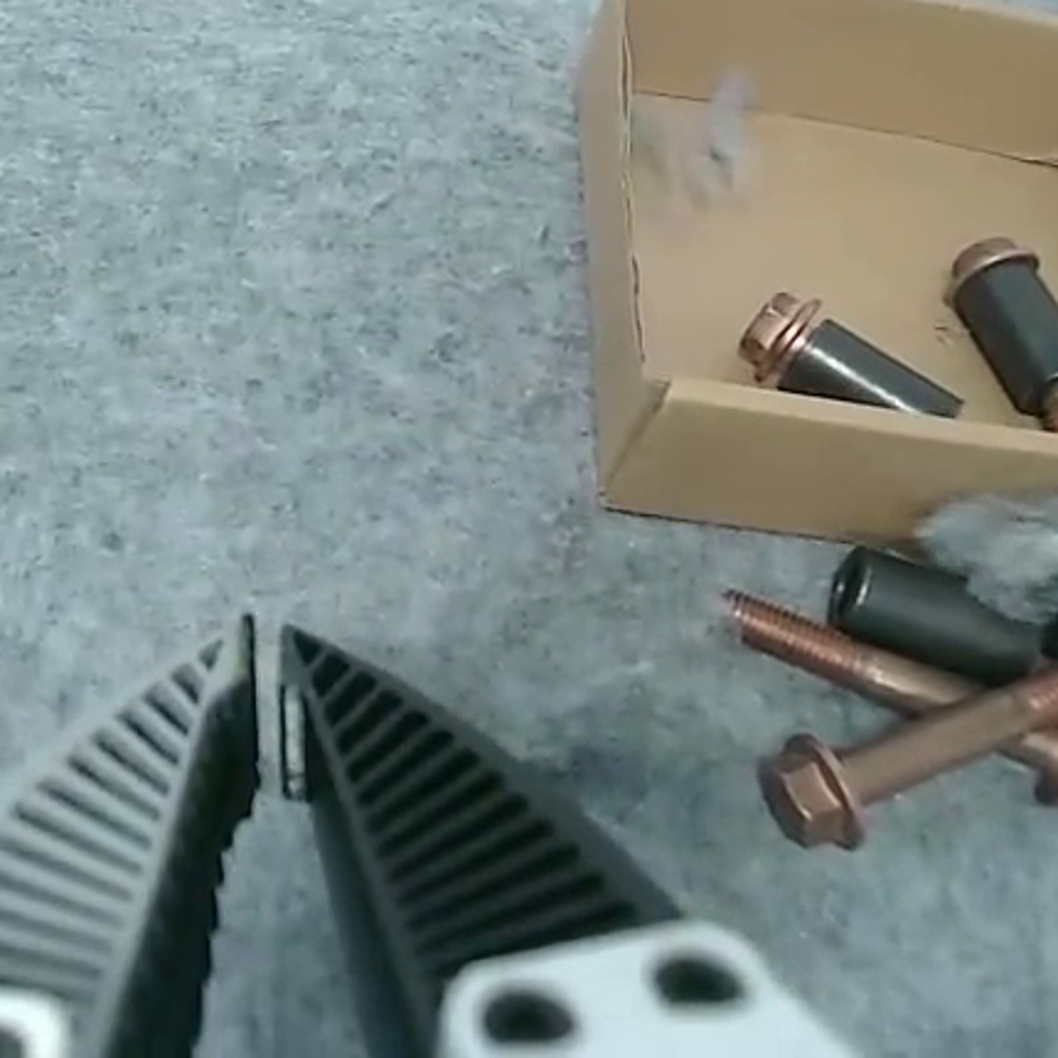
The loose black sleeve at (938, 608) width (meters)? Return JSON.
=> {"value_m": 0.016}
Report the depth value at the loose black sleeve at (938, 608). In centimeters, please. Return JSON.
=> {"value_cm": 20.0}
